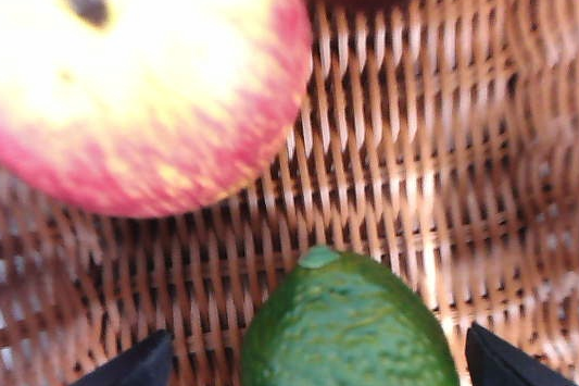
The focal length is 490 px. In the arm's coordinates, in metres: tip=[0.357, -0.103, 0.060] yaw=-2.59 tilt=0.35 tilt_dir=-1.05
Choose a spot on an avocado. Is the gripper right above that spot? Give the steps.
Avocado: pixel (351, 378)
Where the gripper would land: (325, 341)
Gap right in the picture ≈ 0.005 m
Gap up in the picture ≈ -0.002 m
Picture right, in the arm's axes = (cos(yaw), sin(yaw)) = (cos(-2.59), sin(-2.59)) = (-0.852, -0.524)
Picture up, in the arm's axes = (-sin(yaw), cos(yaw)) = (0.524, -0.852)
Move = gap right * picture right + gap up * picture up = 0.005 * (-0.852, -0.524) + (-0.002) * (0.524, -0.852) = (-0.005, -0.001) m
Goal = tip + move = (0.357, -0.103) + (-0.005, -0.001) = (0.352, -0.104) m
Distance to move = sqrt((-0.005)^2 + (-0.001)^2) = 0.005 m
Lined up (within 0.02 m)? 0.005 < 0.02, so yes
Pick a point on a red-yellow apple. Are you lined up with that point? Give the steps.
Red-yellow apple: pixel (129, 82)
Where the gripper would land: (325, 341)
Gap right in the picture ≈ -0.031 m
Gap up in the picture ≈ 0.053 m
Picture right, in the arm's axes = (cos(yaw), sin(yaw)) = (cos(-2.59), sin(-2.59)) = (-0.852, -0.524)
Picture up, in the arm's axes = (-sin(yaw), cos(yaw)) = (0.524, -0.852)
Move = gap right * picture right + gap up * picture up = -0.031 * (-0.852, -0.524) + 0.053 * (0.524, -0.852) = (0.054, -0.029) m
Goal = tip + move = (0.357, -0.103) + (0.054, -0.029) = (0.411, -0.132) m
Distance to move = sqrt(0.054^2 + (-0.029)^2) = 0.061 m
Lined up (within 0.02 m)? 0.061 >= 0.02, so no
